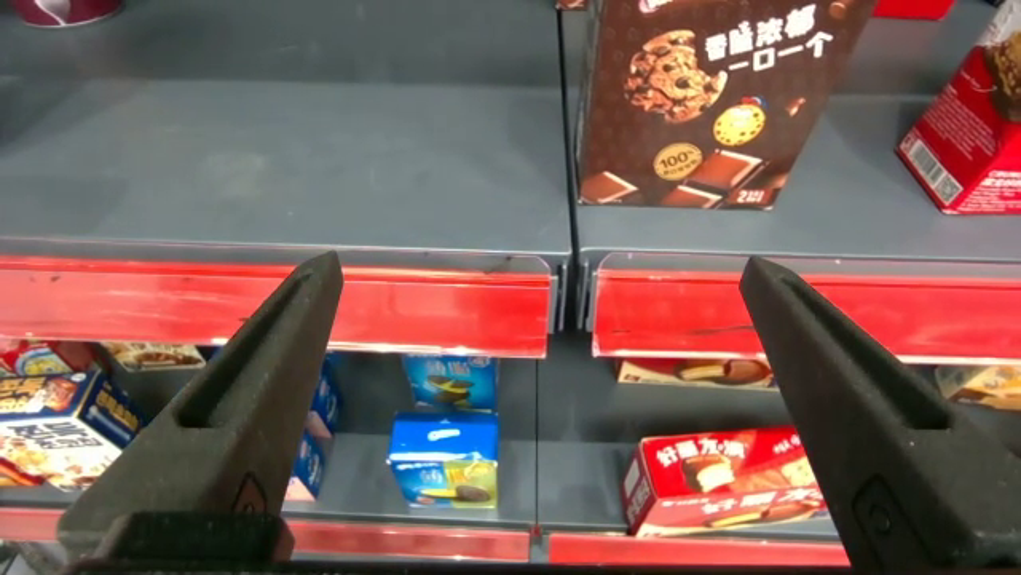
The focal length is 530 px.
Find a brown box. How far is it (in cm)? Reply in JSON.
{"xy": [713, 71], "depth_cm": 18.7}
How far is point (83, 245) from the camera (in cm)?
22.5
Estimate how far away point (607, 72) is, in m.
0.19
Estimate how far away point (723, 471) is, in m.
0.44
